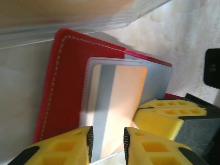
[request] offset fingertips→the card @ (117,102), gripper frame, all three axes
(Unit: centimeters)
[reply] right: 0.7 centimeters, then up: 0.8 centimeters, then forward: 2.5 centimeters
